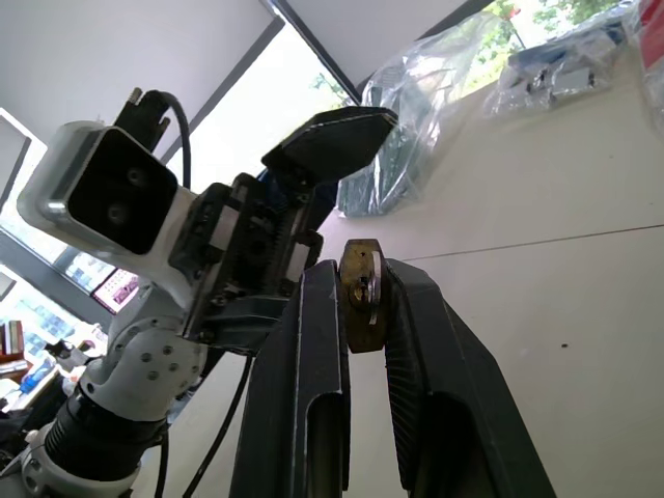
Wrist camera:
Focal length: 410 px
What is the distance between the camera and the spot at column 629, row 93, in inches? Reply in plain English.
The depth of the spot at column 629, row 93 is 14.1 in.
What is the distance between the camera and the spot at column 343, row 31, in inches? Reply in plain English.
The depth of the spot at column 343, row 31 is 32.5 in.
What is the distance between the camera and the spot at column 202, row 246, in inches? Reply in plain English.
The depth of the spot at column 202, row 246 is 6.4 in.
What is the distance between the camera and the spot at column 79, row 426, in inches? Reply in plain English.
The depth of the spot at column 79, row 426 is 8.8 in.
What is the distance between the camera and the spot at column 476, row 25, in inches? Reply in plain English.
The depth of the spot at column 476, row 25 is 23.6 in.
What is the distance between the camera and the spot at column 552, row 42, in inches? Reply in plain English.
The depth of the spot at column 552, row 42 is 18.2 in.
